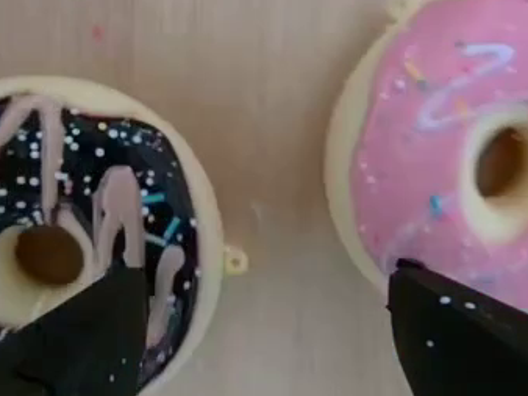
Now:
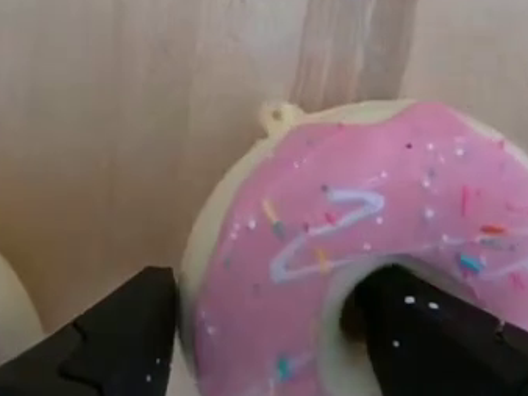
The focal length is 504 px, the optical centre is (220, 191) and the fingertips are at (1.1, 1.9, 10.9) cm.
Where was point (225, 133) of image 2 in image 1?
[356, 27]
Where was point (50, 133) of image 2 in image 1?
[209, 39]
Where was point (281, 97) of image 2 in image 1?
out of view
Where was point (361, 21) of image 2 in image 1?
out of view
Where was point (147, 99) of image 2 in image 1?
[288, 3]
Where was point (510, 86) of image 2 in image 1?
out of view
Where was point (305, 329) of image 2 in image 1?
[451, 170]
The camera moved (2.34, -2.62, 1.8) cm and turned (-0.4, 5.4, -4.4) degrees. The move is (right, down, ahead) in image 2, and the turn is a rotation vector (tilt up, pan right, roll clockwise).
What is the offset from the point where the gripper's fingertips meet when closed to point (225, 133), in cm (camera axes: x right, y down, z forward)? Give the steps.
Same point in image 1: (356, 27)
Lens distortion: small
Without the rotation = (356, 27) rotated by (0.4, -5.4, 4.4) degrees = (318, 36)
Disparity in y = 36 - 133 = -97 px
Pixels from centre = 36 - 191 = -155 px
Depth = (focal length * move down - pixels from centre * move ahead) / disparity = (504 * (-2.62) - (-155) * 1.8) / (-97) = (-1320.48 - (-279)) / (-97) = -1041.48 / (-97) = 10.7 cm
Right of the camera = (x - centre x) * depth / focal length = (225 - 220) * 10.7 / 504 = 0.1 cm
Down from the camera = (y - centre y) * depth / focal length = (133 - 191) * 10.7 / 504 = -1.2 cm
Offset = (right, down, depth) - fingertips = (0.1, -1.2, 10.7) - (1.1, 1.9, 10.9) = (-1.0, -3.1, -0.2) cm
Is that point where the fingertips would close? no
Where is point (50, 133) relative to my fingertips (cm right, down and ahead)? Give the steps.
Same point in image 1: (209, 39)
Lens distortion: small
Without the rotation = (209, 39) rotated by (0.4, -5.4, 4.4) degrees = (173, 32)
Disparity in x = 173 - 50 = 123 px
Pixels from centre = 173 - 220 = -47 px
Depth = (focal length * move right - pixels from centre * move ahead) / disparity = (504 * 2.34 - (-47) * 1.8) / 123 = (1179.36 - (-84.6)) / 123 = 1263.96 / 123 = 10.3 cm
Right of the camera = (x - centre x) * depth / focal length = (50 - 220) * 10.3 / 504 = -3.5 cm
Down from the camera = (y - centre y) * depth / focal length = (133 - 191) * 10.3 / 504 = -1.2 cm
Offset = (right, down, depth) - fingertips = (-3.5, -1.2, 10.3) - (1.1, 1.9, 10.9) = (-4.6, -3.1, -0.6) cm
Is that point where the fingertips would close? no
